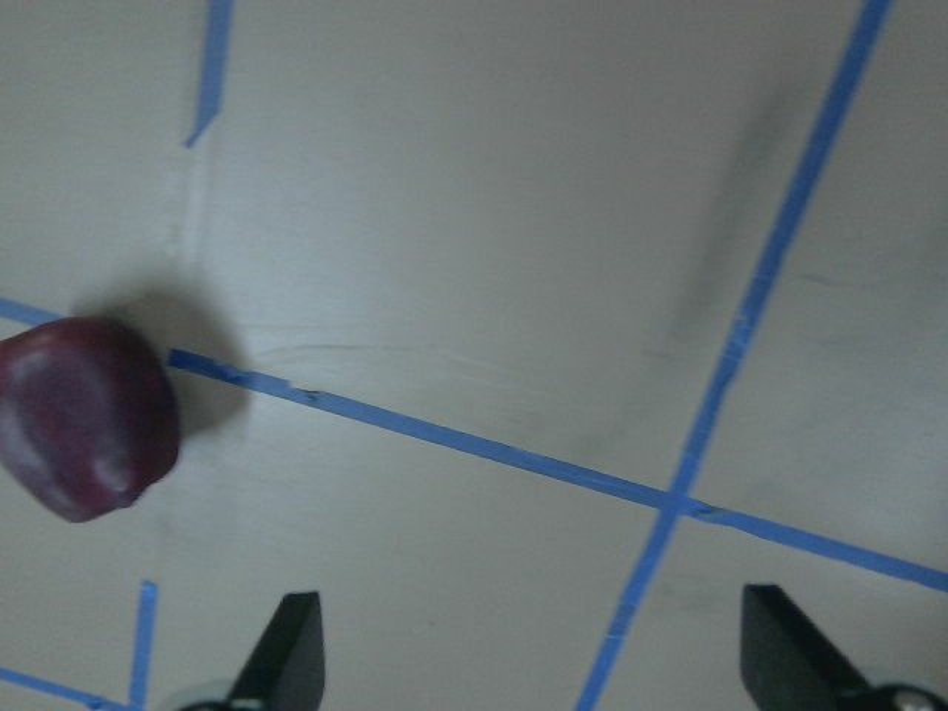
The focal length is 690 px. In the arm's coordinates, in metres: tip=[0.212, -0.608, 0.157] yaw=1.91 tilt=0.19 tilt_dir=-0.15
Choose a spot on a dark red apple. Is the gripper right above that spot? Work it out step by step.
Dark red apple: at (91, 428)
Spot straight below the gripper: (537, 389)
Gap right in the image ≈ -0.187 m
Gap up in the image ≈ -0.004 m
Image right, in the arm's axes = (cos(yaw), sin(yaw)) = (cos(1.91), sin(1.91)) = (-0.333, 0.943)
Image up, in the arm's axes = (-sin(yaw), cos(yaw)) = (-0.943, -0.333)
Move = gap right × image right + gap up × image up = -0.187 × (-0.333, 0.943) + (-0.004) × (-0.943, -0.333) = (0.066, -0.175) m
Goal = tip + move = (0.212, -0.608) + (0.066, -0.175) = (0.278, -0.783) m
Distance to move = √(0.066² + (-0.175)²) = 0.187 m
Lined up (within 0.02 m)? 0.187 ≥ 0.02, so no
